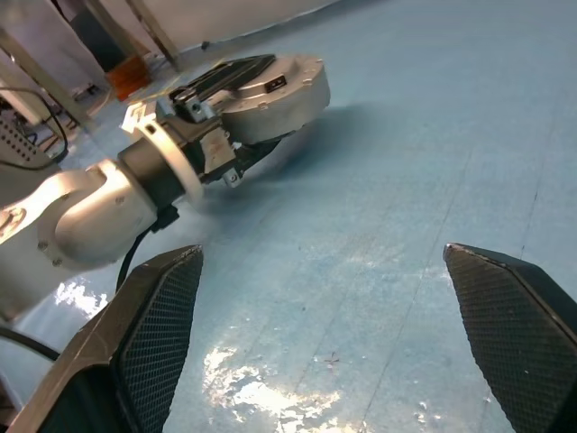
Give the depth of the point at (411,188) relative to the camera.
0.231 meters
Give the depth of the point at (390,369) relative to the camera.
0.161 meters
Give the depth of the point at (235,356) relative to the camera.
0.202 meters
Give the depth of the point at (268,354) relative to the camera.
0.194 meters
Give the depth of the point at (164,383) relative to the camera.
0.074 meters
